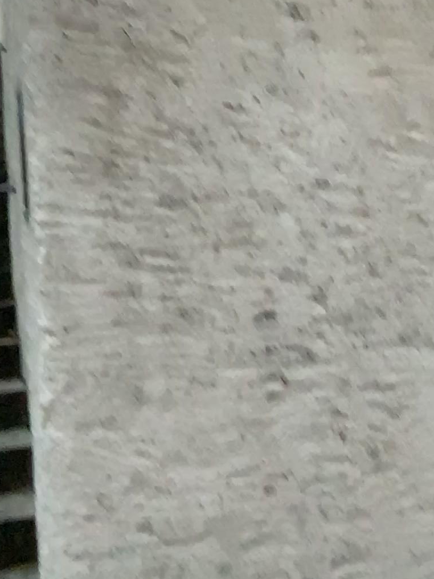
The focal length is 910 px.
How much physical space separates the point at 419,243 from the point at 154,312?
902 millimetres

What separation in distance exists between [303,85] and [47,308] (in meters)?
1.00

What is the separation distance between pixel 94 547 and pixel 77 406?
1.06 ft

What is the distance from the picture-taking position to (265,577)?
2.35 meters

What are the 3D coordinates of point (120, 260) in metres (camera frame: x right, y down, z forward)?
(-0.24, -0.07, 2.27)

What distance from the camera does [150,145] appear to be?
234 centimetres

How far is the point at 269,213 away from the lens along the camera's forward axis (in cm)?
249

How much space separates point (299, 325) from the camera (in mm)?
2485

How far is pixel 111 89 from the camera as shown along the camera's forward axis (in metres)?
2.29

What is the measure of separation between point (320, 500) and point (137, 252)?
2.69 ft

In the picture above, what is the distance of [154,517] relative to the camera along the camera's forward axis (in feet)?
7.31

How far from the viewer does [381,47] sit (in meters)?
2.74

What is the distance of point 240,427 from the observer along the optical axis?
7.75 ft

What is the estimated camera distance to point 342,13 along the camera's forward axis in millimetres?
2688

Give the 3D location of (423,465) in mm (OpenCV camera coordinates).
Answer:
(591, 503, 2622)

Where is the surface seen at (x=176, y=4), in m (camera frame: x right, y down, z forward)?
(-0.11, -0.77, 2.43)
